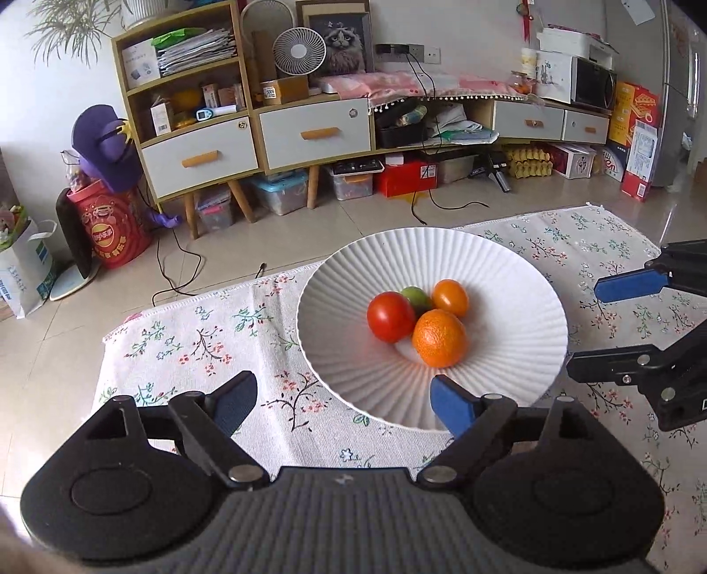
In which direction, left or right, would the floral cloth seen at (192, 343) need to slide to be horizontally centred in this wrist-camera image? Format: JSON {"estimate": "right"}
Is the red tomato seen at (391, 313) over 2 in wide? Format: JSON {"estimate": false}
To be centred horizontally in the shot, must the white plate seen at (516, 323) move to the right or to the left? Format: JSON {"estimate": "left"}
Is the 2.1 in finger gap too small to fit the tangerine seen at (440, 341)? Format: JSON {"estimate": false}
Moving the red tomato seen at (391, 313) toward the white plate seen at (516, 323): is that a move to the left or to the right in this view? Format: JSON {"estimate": "right"}
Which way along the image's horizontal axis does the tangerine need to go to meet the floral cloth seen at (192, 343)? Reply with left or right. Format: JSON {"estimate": "left"}
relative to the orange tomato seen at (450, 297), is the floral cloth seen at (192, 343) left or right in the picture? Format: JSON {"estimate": "left"}
